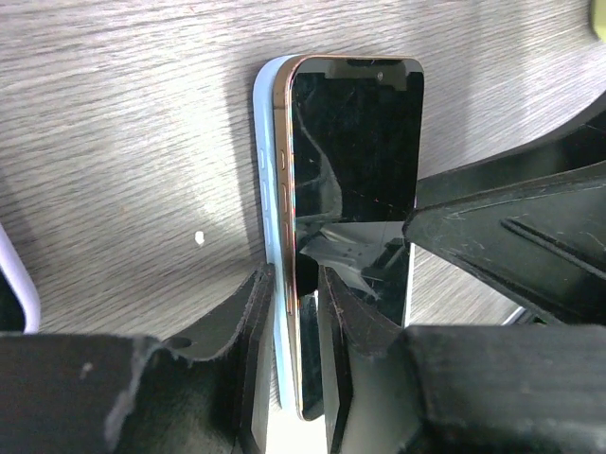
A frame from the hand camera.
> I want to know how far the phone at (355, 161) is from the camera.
~0.143 metres
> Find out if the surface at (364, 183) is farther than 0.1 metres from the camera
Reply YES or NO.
YES
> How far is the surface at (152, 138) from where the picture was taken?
~0.119 metres
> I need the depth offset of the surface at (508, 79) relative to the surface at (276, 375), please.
~0.069 metres
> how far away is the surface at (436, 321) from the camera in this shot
~0.253 metres
